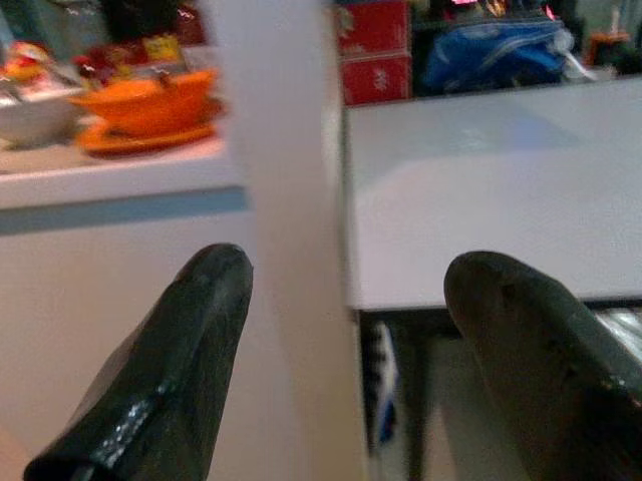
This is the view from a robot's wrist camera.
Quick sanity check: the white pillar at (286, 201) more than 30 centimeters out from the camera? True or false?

True

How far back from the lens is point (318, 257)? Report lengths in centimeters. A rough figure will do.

41 centimeters

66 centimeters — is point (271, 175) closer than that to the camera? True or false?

True

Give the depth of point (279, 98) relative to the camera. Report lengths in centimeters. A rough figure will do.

33 centimeters

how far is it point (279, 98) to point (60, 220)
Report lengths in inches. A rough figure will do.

11 inches

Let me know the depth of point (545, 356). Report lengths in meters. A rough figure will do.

0.07 meters

